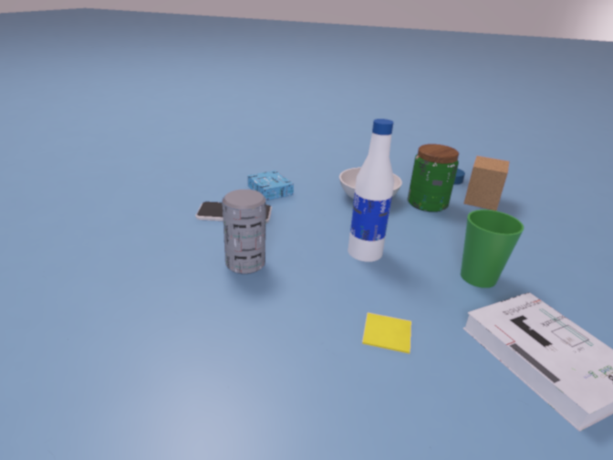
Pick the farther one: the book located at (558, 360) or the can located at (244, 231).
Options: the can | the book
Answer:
the can
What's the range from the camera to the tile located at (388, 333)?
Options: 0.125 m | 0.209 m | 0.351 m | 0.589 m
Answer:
0.589 m
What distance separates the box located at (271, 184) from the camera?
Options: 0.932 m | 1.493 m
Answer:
0.932 m
